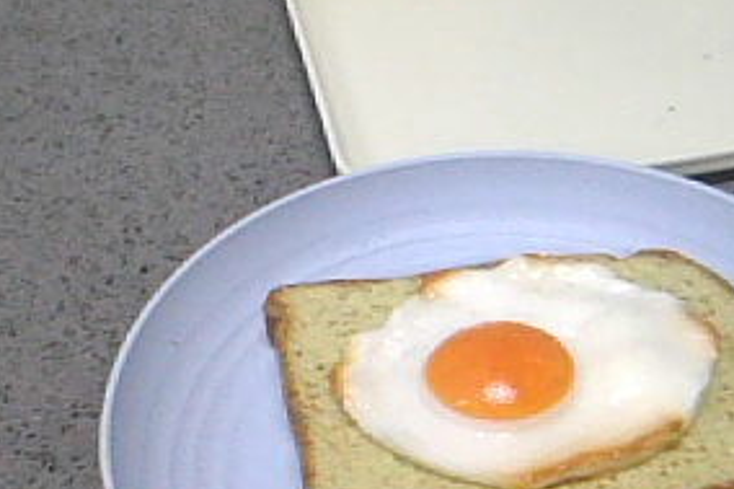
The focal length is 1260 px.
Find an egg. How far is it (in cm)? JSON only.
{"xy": [533, 373], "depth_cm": 34.2}
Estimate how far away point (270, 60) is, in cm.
53.3
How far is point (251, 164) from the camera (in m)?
0.482
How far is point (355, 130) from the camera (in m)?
0.489
